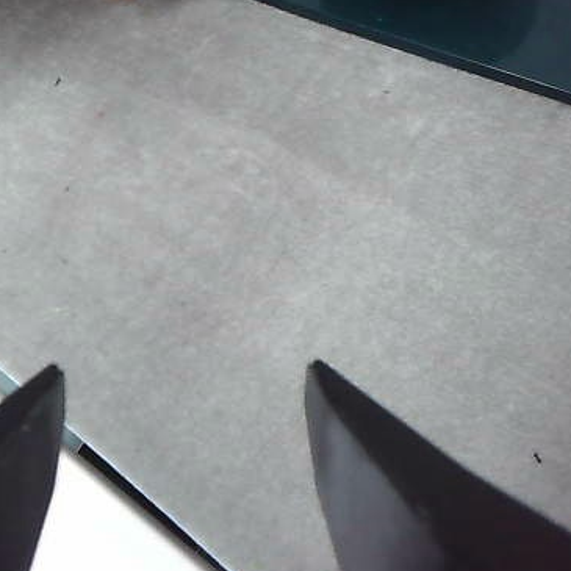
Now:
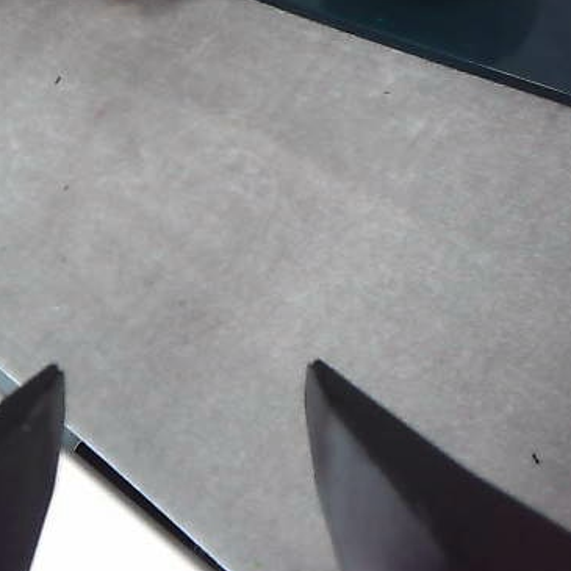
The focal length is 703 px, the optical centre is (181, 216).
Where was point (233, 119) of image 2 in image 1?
[233, 120]
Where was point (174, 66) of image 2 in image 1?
[174, 67]
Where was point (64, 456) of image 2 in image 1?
[65, 456]
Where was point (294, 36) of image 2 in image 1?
[294, 36]
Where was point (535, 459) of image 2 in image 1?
[537, 458]
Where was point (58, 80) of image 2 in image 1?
[58, 82]
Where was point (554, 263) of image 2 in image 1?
[555, 262]
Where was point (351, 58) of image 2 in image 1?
[350, 58]
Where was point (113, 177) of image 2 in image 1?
[113, 178]
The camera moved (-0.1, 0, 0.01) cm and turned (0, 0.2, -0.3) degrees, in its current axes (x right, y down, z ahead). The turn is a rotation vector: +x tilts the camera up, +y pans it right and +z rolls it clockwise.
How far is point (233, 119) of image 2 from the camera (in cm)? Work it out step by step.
Match in image 1: (233, 120)
Lens distortion: small
Corrected for the turn = (233, 120) rotated by (0, -0.2, 0.3) degrees = (231, 120)
Disparity in x = 231 - 233 = -2 px, too small to triangulate
Depth by eye ≈ 38.0 cm
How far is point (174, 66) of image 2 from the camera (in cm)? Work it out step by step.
Match in image 1: (174, 67)
Lens distortion: small
Corrected for the turn = (174, 67) rotated by (0, -0.2, 0.3) degrees = (172, 67)
Disparity in x = 172 - 174 = -2 px, too small to triangulate
Depth by eye ≈ 40.9 cm
